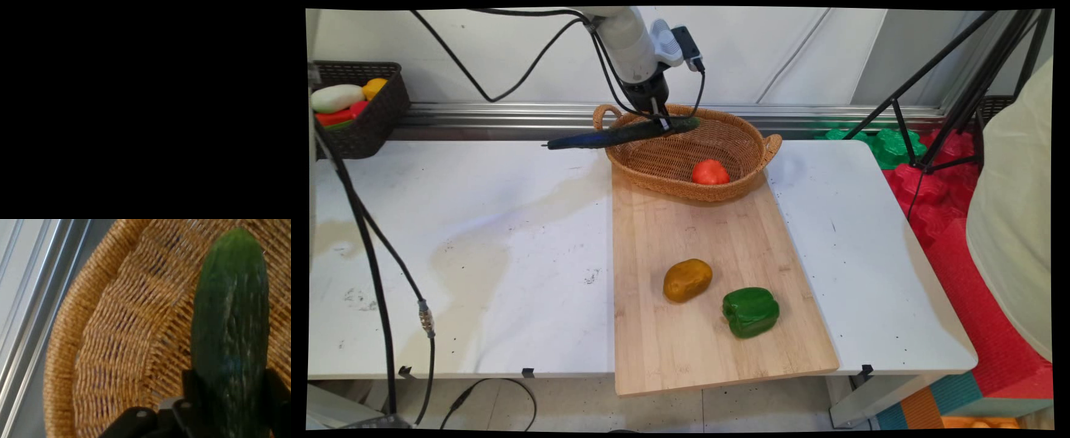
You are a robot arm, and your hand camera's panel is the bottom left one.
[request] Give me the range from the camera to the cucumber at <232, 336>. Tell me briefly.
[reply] The camera sees the cucumber at <232, 336> at a depth of 0.158 meters.
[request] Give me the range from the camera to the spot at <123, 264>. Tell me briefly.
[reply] The camera sees the spot at <123, 264> at a depth of 0.268 meters.
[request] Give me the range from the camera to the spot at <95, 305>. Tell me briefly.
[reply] The camera sees the spot at <95, 305> at a depth of 0.270 meters.
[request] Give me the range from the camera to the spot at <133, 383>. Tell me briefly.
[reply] The camera sees the spot at <133, 383> at a depth of 0.290 meters.
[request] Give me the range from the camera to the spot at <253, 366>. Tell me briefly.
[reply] The camera sees the spot at <253, 366> at a depth of 0.160 meters.
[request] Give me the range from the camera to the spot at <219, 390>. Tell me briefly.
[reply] The camera sees the spot at <219, 390> at a depth of 0.161 meters.
